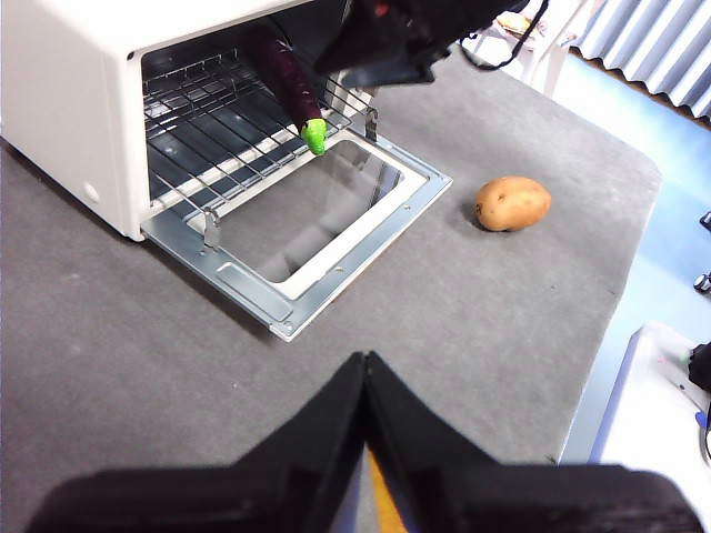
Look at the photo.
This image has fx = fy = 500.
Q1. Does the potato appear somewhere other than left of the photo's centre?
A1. yes

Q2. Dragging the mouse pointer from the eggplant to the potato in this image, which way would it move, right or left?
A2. right

